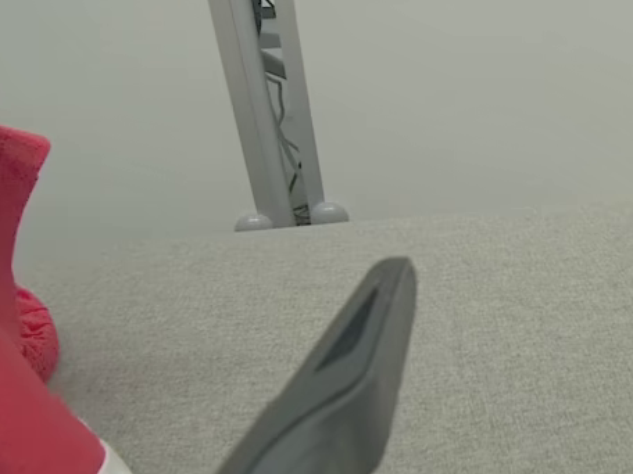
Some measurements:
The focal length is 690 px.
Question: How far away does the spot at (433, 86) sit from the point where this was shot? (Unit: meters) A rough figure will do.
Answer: ~0.69 meters

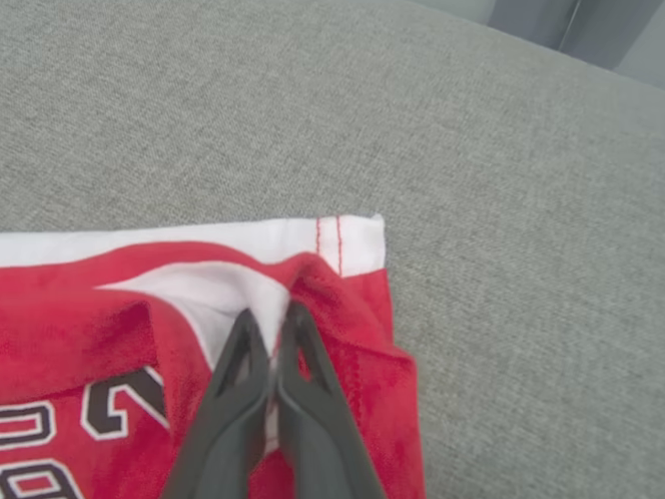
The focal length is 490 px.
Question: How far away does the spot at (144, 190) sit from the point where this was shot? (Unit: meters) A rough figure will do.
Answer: ~0.15 meters

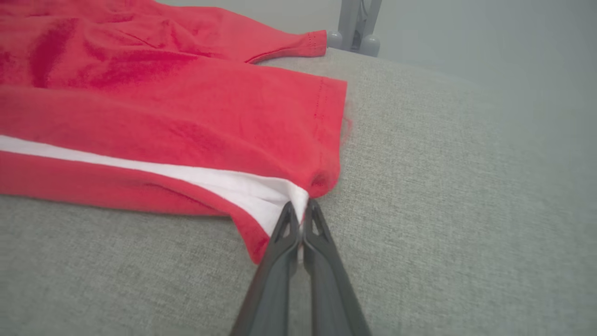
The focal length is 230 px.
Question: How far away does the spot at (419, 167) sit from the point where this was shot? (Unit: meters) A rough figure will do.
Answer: ~0.15 meters

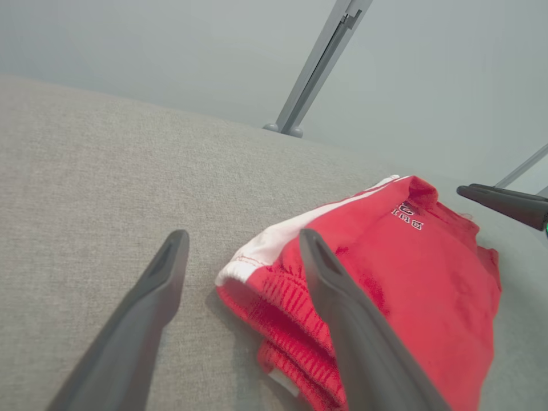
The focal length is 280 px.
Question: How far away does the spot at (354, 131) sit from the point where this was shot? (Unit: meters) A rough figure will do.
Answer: ~0.76 meters

